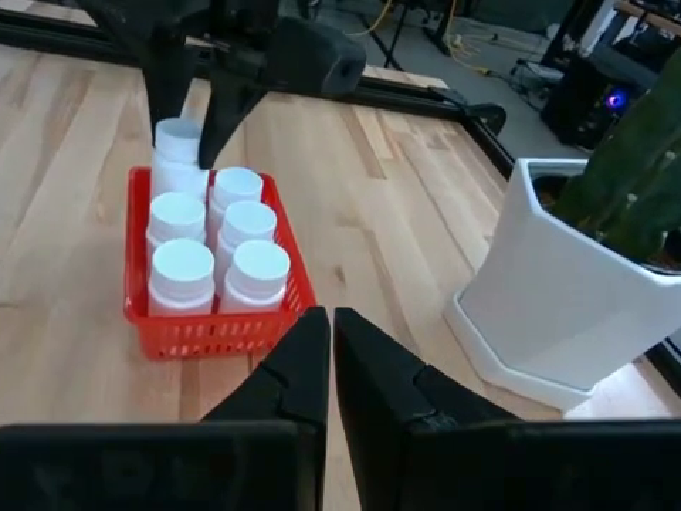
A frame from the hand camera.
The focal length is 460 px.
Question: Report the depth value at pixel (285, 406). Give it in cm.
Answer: 6.2

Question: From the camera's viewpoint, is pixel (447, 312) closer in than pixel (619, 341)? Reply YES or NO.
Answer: NO.

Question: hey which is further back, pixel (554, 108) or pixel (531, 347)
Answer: pixel (554, 108)

